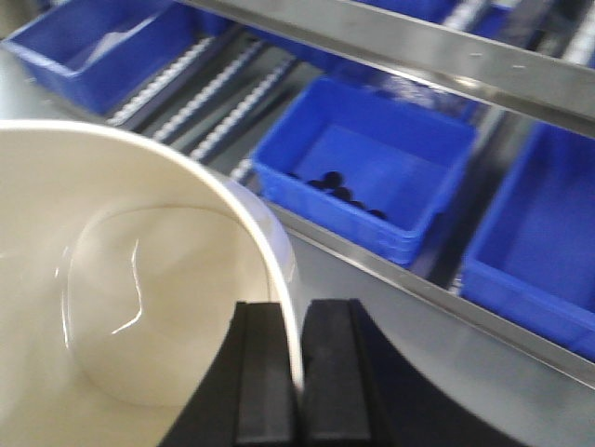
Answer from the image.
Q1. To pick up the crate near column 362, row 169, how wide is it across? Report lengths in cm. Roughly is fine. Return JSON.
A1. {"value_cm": 43}

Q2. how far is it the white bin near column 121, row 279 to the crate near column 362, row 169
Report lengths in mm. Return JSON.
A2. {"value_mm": 1017}

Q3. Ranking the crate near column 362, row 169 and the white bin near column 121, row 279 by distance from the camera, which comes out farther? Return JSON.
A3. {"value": "crate"}

